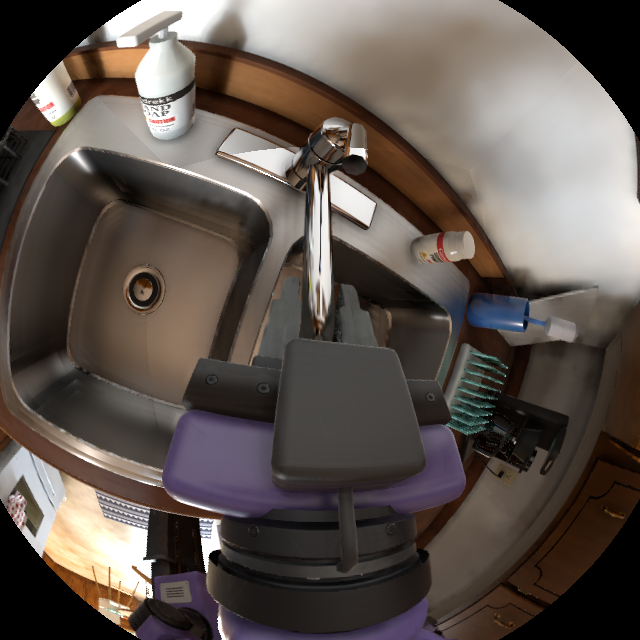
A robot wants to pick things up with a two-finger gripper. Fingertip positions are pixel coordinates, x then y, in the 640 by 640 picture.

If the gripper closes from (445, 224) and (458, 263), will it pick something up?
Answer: Yes

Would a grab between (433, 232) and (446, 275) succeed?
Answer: No

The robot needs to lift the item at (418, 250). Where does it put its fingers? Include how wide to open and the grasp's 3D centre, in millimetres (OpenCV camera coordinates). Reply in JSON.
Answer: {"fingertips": [[446, 224], [453, 267]], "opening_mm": 64, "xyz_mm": [187, -106, 266]}

